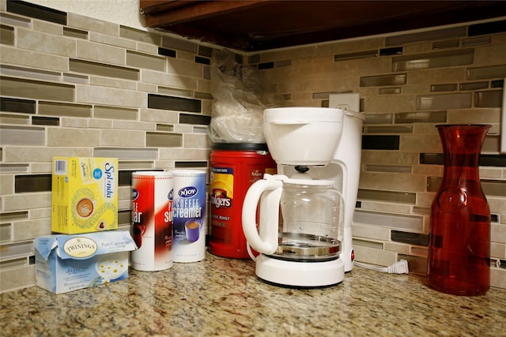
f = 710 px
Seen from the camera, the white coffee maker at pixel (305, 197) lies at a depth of 123.9 cm.
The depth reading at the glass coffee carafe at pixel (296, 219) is 123.9 cm.
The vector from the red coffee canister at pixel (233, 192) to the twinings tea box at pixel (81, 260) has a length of 31.1 cm.
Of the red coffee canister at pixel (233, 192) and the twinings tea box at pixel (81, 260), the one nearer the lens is the twinings tea box.
